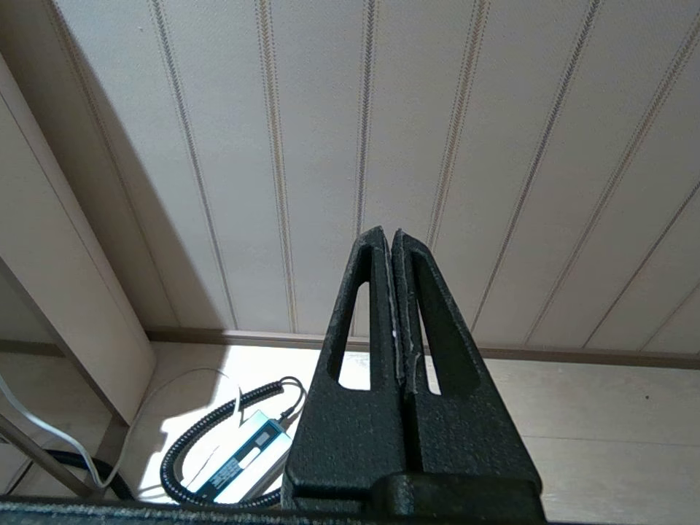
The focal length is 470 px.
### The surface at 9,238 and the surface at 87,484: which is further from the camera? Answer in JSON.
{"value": "surface at 87,484"}

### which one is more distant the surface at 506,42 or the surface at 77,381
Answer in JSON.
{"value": "surface at 77,381"}

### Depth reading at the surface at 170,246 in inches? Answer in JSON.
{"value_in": 25.6}

